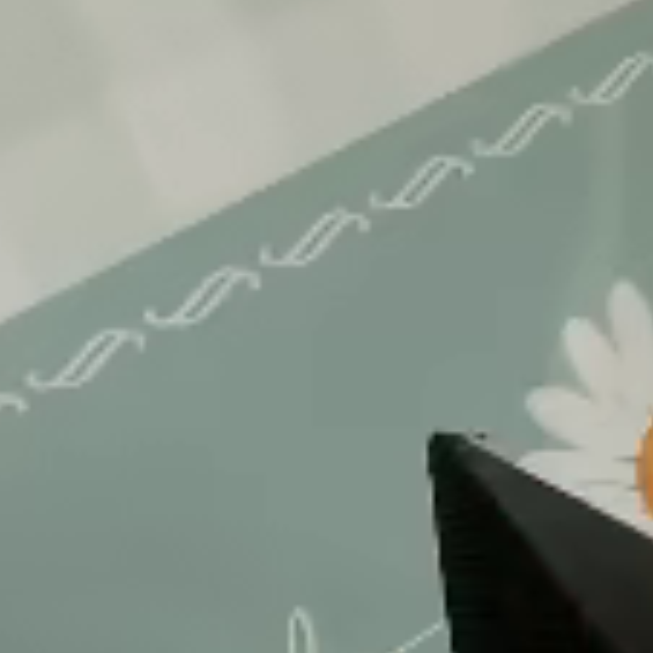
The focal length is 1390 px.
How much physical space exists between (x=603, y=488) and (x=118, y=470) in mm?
152

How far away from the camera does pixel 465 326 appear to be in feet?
1.320

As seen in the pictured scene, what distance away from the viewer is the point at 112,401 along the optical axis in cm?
35.8

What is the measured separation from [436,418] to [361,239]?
5.7cm

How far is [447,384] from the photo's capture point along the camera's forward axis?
1.317 feet

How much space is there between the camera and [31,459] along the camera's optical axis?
35.0cm

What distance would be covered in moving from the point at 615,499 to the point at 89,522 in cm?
16.3

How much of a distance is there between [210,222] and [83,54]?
0.055 metres

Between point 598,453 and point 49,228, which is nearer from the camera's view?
point 49,228

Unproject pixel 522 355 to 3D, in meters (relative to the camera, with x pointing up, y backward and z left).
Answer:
(-0.008, -0.412, -0.056)

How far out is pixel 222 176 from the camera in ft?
1.199

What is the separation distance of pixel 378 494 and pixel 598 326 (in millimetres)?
85

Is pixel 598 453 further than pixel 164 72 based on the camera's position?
Yes

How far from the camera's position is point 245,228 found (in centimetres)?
37.0

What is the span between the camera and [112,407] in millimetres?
359

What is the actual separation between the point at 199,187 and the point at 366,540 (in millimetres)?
110

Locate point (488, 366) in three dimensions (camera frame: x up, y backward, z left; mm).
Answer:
(-11, -407, -46)

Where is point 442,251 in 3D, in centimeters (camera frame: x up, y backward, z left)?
(2.1, -39.7, -3.2)

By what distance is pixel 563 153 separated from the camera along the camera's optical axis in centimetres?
41.1

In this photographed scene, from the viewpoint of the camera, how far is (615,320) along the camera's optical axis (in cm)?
42.4
